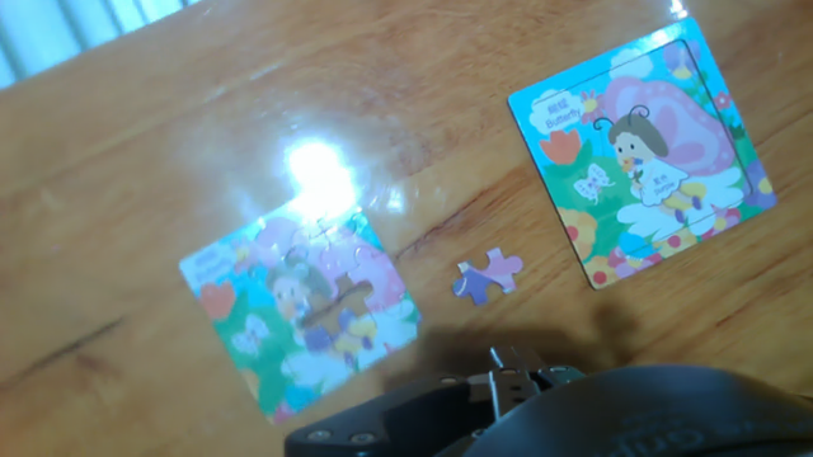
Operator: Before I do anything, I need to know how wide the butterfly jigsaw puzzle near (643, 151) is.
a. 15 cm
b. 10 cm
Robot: a.
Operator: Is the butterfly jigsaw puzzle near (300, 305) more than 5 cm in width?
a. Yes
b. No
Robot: a.
